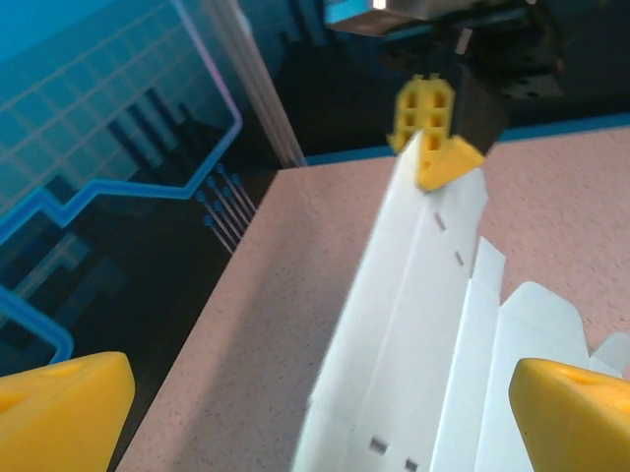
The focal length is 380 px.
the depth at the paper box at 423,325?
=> 0.234m.
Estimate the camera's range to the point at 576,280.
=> 0.435m.
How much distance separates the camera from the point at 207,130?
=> 0.648m.
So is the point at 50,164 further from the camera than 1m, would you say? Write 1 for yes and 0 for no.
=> 0
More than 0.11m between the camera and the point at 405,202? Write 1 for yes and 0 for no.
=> 1
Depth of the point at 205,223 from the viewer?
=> 0.635m.
